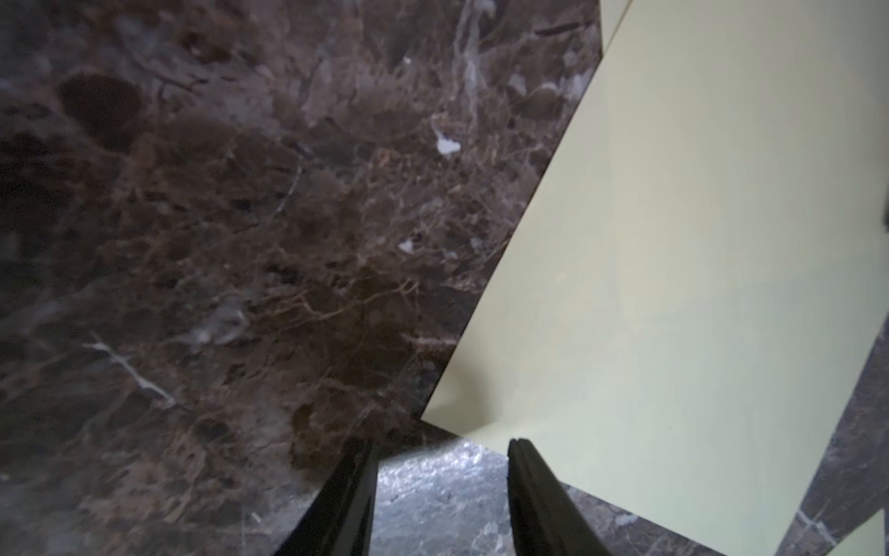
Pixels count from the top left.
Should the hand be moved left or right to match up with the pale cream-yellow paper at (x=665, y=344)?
right
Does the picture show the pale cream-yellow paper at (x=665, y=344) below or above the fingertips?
above
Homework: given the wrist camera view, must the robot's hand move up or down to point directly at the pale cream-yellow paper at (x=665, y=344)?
up
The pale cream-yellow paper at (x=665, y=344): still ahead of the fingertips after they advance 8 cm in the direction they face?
no
